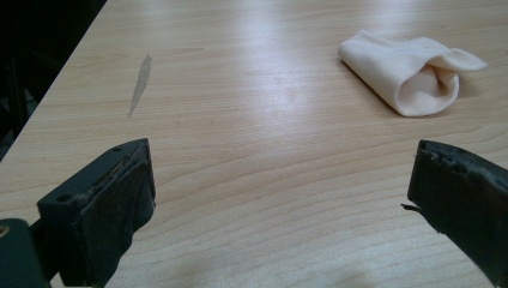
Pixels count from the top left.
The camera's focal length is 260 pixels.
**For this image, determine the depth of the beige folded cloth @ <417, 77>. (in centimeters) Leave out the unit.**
19.1

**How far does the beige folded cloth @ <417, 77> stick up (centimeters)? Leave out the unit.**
3.3

